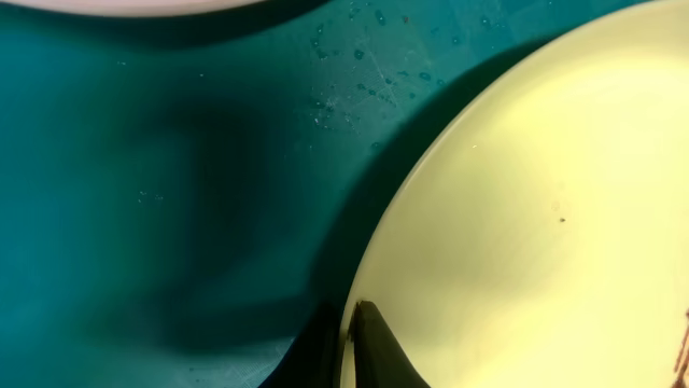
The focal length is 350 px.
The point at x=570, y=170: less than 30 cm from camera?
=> Yes.
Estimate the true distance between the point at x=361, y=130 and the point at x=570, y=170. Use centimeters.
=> 6.3 cm.
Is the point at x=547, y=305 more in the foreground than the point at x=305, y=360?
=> No.
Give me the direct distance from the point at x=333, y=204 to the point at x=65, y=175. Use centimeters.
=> 6.3 cm.
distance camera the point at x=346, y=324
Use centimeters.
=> 9.5 cm.
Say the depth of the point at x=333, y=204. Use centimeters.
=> 9.3 cm.
